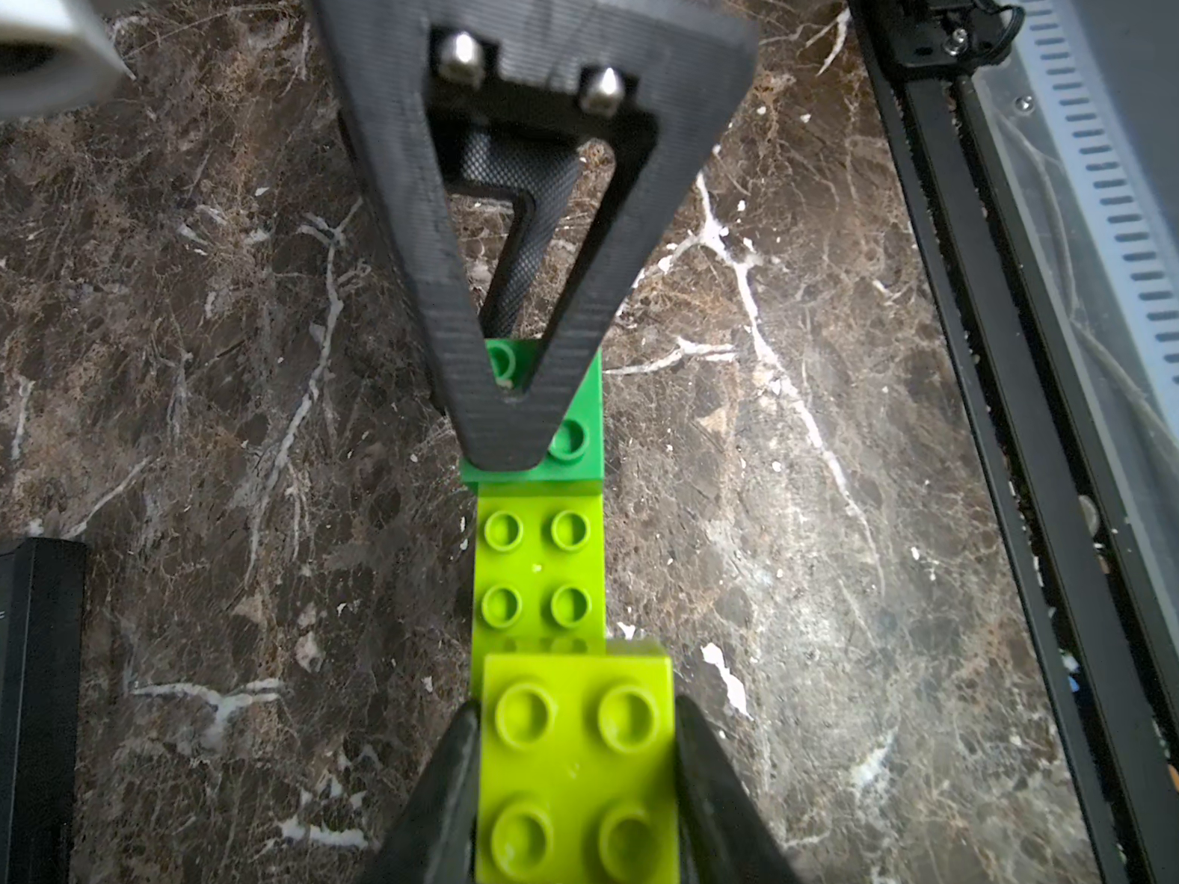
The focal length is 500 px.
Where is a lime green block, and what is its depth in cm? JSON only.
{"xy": [576, 755], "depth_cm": 7.9}
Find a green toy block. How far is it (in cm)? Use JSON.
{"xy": [571, 462], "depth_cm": 10.7}
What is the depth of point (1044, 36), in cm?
31.1
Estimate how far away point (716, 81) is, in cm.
7.8
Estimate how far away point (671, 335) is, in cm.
27.2
